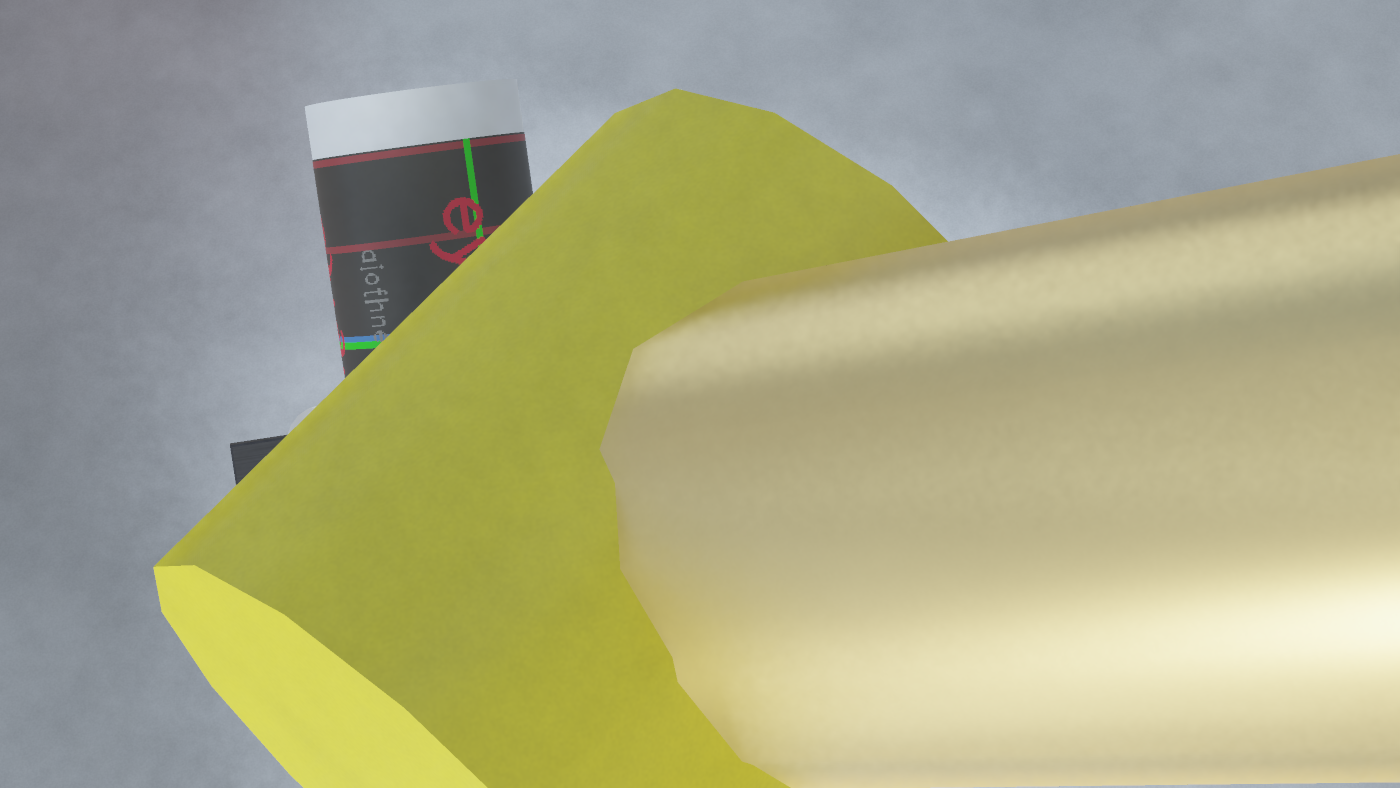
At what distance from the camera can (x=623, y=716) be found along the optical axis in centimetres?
34.6

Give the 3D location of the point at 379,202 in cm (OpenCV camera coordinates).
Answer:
(-8.7, -5.2, 66.2)

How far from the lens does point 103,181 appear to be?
101.6 cm

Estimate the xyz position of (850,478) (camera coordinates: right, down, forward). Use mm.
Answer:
(20, 11, 325)

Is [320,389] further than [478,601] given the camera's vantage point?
Yes

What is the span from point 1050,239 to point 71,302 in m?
0.72

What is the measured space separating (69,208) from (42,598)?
181 millimetres

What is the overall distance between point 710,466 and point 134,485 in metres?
0.64

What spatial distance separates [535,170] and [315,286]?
0.340 feet

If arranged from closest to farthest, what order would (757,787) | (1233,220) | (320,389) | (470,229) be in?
(1233,220), (757,787), (470,229), (320,389)

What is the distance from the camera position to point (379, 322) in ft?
2.19

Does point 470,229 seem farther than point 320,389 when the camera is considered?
No

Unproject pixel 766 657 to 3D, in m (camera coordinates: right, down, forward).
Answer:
(0.009, 0.037, 0.339)

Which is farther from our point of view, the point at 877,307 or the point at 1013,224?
the point at 1013,224

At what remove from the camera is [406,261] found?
0.66 m

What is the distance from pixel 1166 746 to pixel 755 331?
0.08 meters

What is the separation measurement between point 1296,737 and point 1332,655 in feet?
0.06

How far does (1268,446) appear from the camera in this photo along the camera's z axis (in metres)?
0.28

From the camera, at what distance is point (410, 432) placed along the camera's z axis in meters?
0.36

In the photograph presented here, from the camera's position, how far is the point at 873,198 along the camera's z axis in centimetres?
37.9

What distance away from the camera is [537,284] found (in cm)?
37.9

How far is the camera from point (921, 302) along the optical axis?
330mm

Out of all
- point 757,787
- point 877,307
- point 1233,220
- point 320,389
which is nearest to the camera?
point 1233,220
